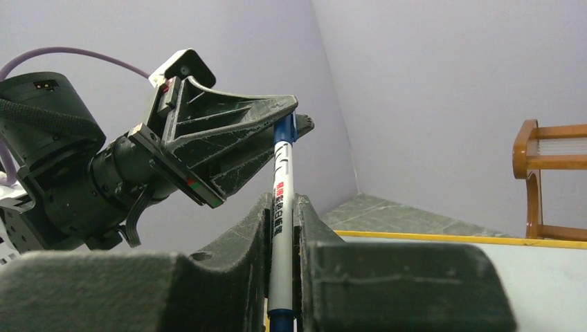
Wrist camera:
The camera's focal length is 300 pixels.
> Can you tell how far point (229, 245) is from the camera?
about 8.7 centimeters
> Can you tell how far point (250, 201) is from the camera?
about 84.5 centimeters
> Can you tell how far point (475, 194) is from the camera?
about 66.3 centimeters
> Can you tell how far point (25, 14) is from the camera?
about 57.9 centimeters
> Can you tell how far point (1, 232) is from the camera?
about 25.5 centimeters
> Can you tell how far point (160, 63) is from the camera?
about 70.1 centimeters
